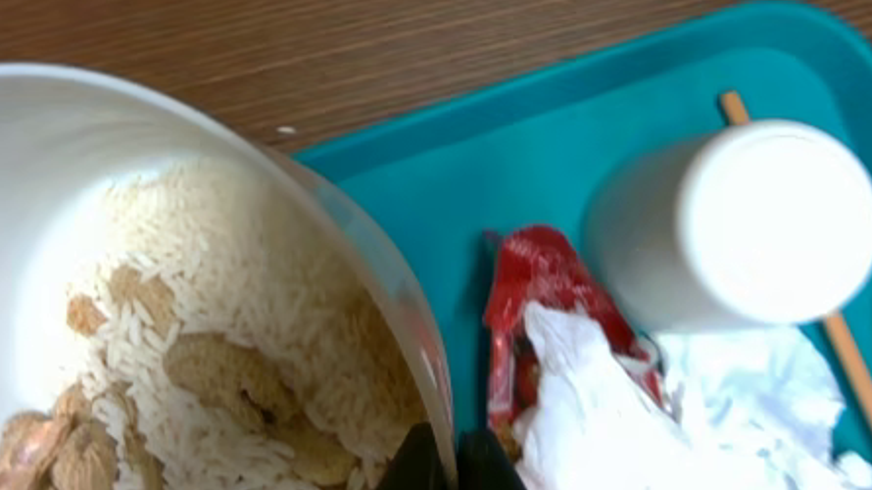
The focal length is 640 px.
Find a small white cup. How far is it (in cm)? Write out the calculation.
Pixel: (735, 220)
Edge pixels: (711, 137), (757, 323)
Span in the image = √((757 - 711)² + (323 - 137)²) = 192 px
Actual span ≈ 5.2 cm
Depth = focal length × actual span / span in the image = 640 × 5.2 / 192 = 17.3 cm
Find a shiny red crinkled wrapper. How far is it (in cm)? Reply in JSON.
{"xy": [539, 269], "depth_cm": 21.8}
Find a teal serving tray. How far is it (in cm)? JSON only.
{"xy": [492, 161], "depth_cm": 25.7}
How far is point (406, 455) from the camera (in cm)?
8.1
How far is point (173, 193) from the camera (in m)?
0.122
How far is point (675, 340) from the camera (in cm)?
24.0
